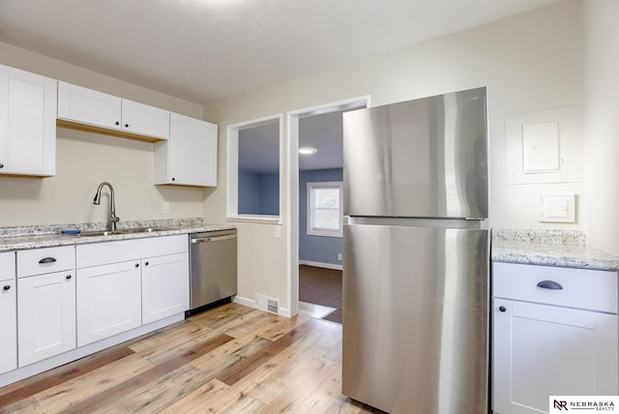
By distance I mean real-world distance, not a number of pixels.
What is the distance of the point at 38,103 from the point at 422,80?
9.41ft

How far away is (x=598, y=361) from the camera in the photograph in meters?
1.15

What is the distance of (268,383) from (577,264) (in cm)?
178

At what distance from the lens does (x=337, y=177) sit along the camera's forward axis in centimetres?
643

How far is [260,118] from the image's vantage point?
9.97ft

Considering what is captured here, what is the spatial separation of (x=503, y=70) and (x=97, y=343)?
3.54 m

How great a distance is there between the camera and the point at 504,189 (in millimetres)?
1815

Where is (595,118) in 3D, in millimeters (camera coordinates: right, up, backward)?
(1478, 458, -1439)

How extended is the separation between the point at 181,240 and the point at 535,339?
107 inches

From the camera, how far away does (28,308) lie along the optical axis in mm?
1797

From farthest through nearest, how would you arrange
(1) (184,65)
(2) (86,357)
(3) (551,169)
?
(1) (184,65)
(2) (86,357)
(3) (551,169)

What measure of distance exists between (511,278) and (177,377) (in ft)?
6.79

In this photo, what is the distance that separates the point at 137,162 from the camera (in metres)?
2.96

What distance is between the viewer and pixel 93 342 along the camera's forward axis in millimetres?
2121

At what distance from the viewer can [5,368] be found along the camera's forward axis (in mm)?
1714

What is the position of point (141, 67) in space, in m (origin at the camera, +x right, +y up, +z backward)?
(-1.52, 1.27, -2.53)

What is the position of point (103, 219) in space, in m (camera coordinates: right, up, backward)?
(-2.00, -0.12, -2.69)

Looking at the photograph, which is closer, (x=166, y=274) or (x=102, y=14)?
(x=102, y=14)

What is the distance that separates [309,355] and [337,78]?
93.0 inches

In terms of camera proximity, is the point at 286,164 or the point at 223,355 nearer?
the point at 223,355

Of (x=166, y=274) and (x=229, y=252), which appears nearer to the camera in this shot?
(x=166, y=274)

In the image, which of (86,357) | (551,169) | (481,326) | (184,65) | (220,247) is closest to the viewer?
(481,326)

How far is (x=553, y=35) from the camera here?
170cm
